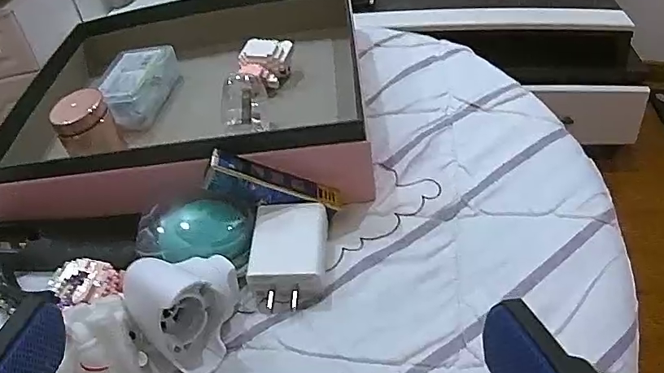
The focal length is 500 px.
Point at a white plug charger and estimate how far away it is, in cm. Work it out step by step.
Position in the image: (286, 259)
Edge pixels: (283, 308), (290, 204)
Span in the image = √((290 − 283)² + (308 − 204)²) = 104 px
Physical span ≈ 5.9 cm
Depth = focal length × physical span ÷ span in the image = 500 × 5.9 ÷ 104 = 28.4 cm
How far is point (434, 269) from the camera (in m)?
0.255
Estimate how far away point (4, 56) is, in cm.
117.1
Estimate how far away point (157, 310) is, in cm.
22.2
